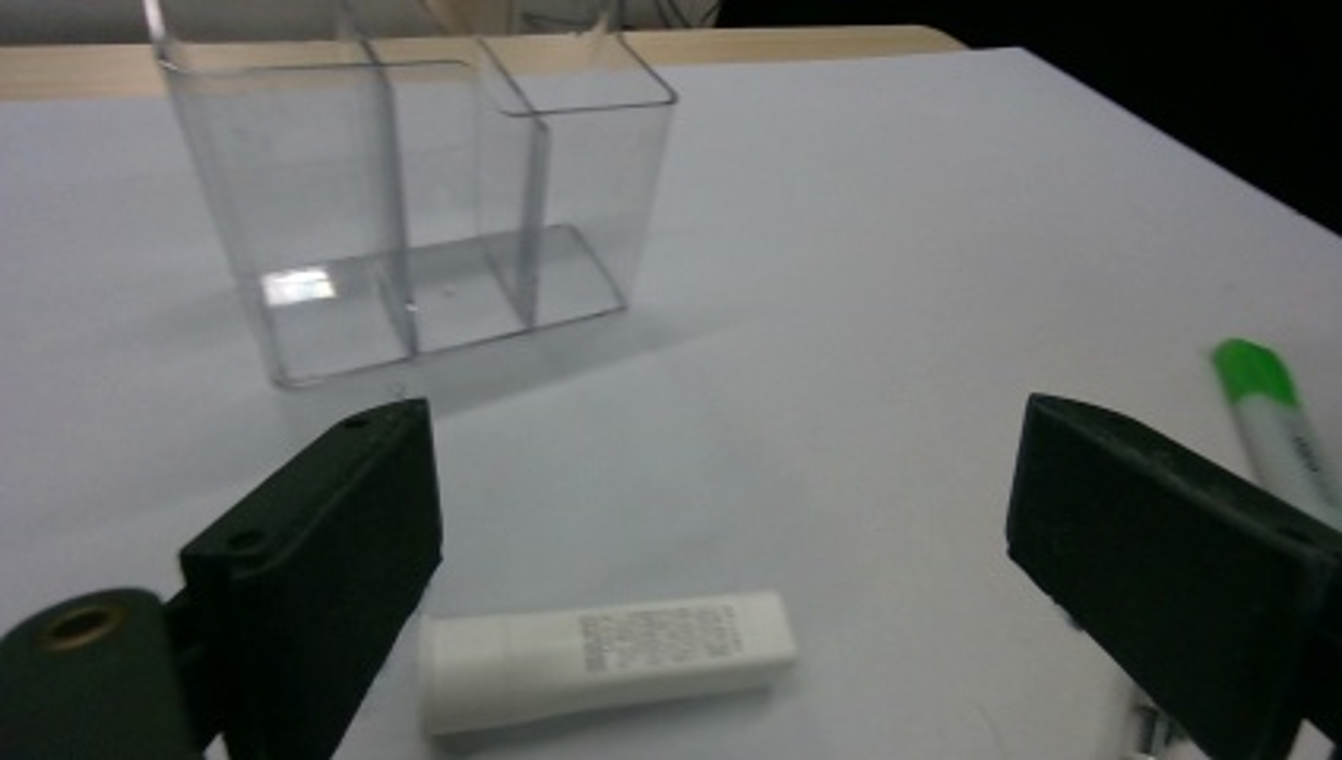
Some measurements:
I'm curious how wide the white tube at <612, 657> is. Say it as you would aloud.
Twenty-two millimetres
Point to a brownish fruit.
Not found
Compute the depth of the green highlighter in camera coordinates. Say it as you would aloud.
Two hundred eighty-two millimetres
